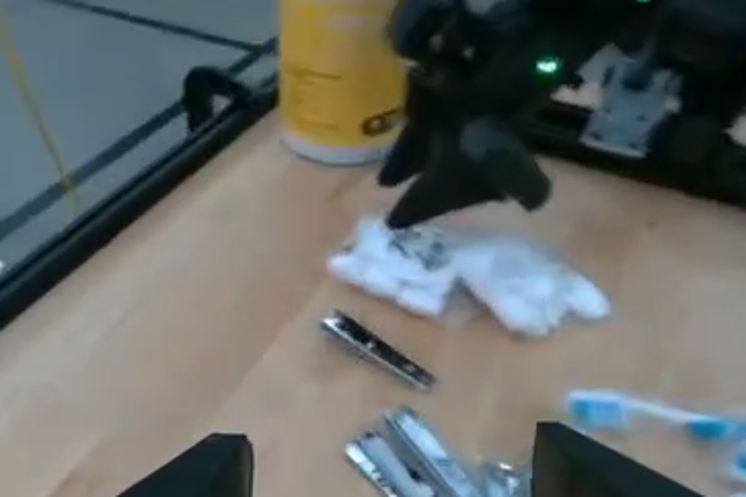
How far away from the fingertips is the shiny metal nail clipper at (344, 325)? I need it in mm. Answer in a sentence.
The straight-line distance between the gripper tips and the shiny metal nail clipper at (344, 325) is 310 millimeters.
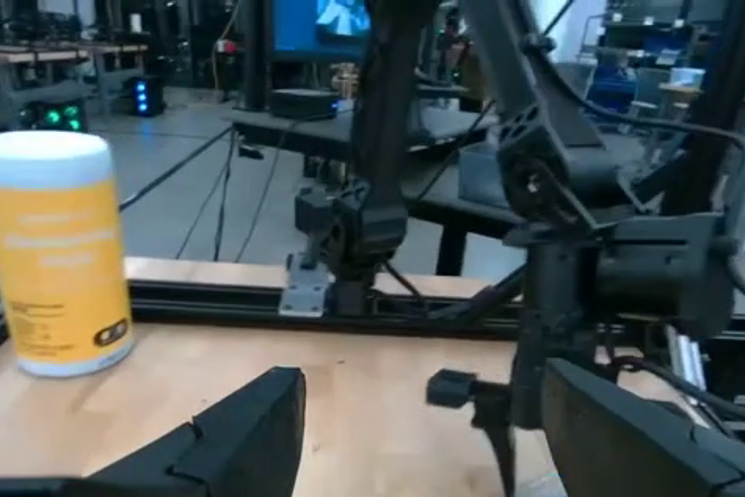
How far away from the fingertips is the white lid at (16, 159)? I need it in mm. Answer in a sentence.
The straight-line distance between the gripper tips and the white lid at (16, 159) is 430 millimeters.
